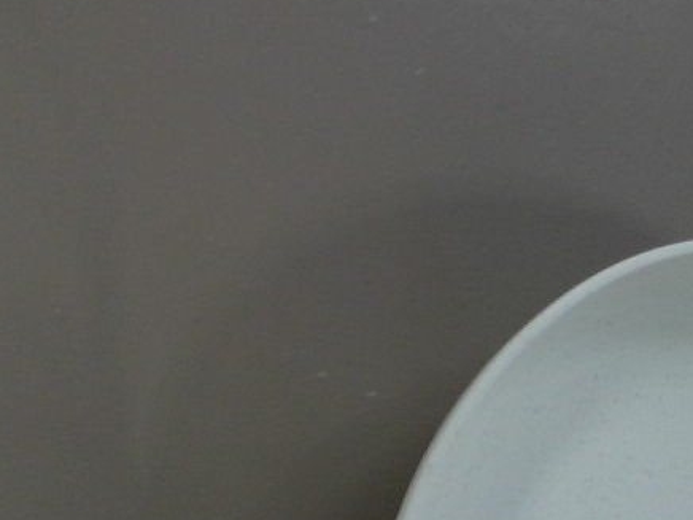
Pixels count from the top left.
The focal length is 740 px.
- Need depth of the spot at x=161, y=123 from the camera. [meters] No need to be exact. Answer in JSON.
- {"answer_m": 0.21}
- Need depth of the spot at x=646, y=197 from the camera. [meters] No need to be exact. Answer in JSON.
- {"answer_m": 0.23}
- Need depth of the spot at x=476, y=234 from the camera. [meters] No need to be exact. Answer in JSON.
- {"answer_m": 0.22}
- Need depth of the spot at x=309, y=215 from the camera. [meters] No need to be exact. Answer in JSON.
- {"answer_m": 0.21}
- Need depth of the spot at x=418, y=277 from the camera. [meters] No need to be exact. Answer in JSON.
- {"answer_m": 0.21}
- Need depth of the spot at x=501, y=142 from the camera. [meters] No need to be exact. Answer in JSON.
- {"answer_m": 0.22}
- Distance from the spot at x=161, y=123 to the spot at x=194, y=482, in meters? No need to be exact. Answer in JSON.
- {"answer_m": 0.10}
